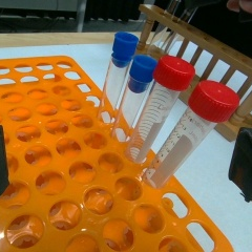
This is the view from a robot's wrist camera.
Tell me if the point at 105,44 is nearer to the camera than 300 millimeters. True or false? False.
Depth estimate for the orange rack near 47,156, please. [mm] 154 millimeters.
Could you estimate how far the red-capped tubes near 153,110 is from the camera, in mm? 142 millimeters.
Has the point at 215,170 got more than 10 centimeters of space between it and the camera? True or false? True.
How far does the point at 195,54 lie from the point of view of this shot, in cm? 38.1 centimeters.
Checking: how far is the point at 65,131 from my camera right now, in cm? 17.7 centimeters.
